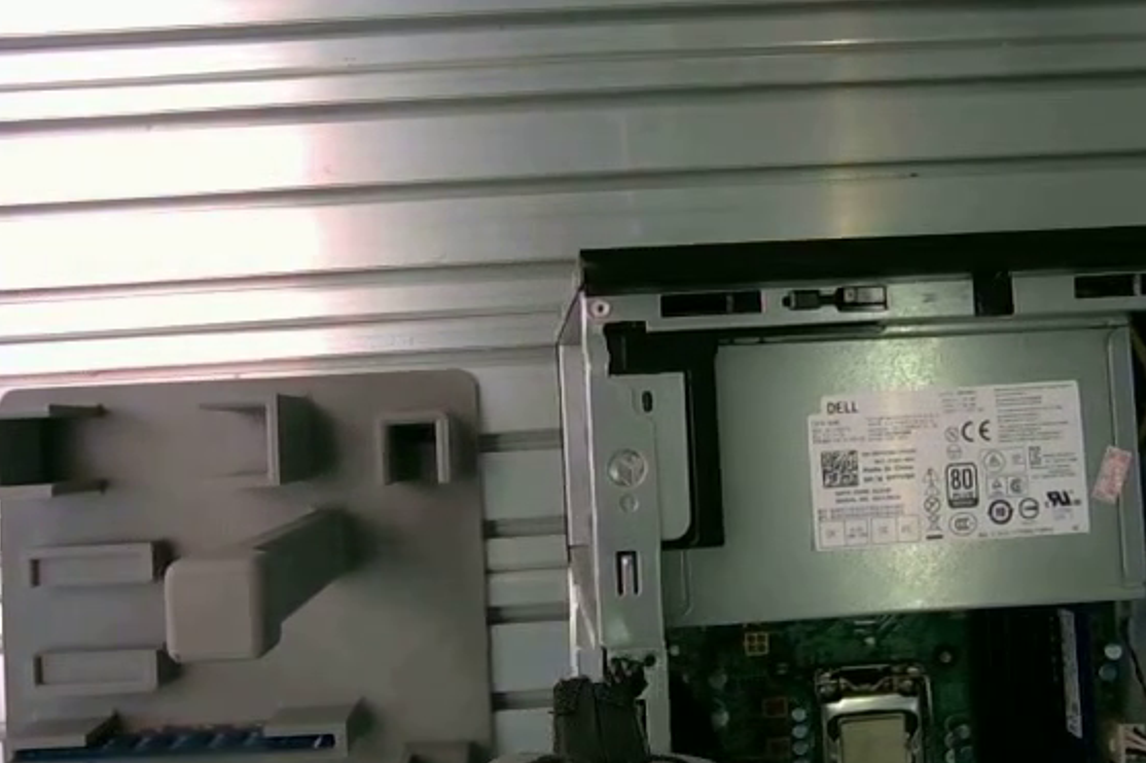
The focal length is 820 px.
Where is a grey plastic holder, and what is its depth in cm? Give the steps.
Pixel: (433, 613)
Edges: (2, 625), (483, 602)
Apparent span = √((483 - 2)² + (625 - 602)²) = 482 px
True span ≈ 21.7 cm
Distance = focal length × true span / apparent span = 820 × 21.7 / 482 = 36.9 cm
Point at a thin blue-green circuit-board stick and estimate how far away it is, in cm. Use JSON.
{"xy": [177, 737], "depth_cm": 35.5}
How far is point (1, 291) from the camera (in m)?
0.377
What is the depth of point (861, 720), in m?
0.356
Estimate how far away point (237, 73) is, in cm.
38.0
